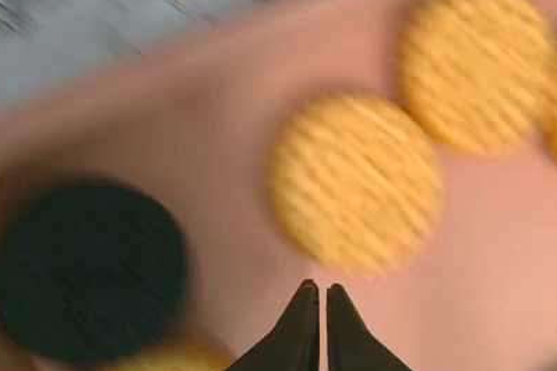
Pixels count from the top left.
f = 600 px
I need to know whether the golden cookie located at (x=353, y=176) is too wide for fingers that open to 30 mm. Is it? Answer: yes
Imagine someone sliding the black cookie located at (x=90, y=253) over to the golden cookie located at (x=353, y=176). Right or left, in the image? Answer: right
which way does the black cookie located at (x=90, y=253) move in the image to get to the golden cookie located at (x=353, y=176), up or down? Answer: up
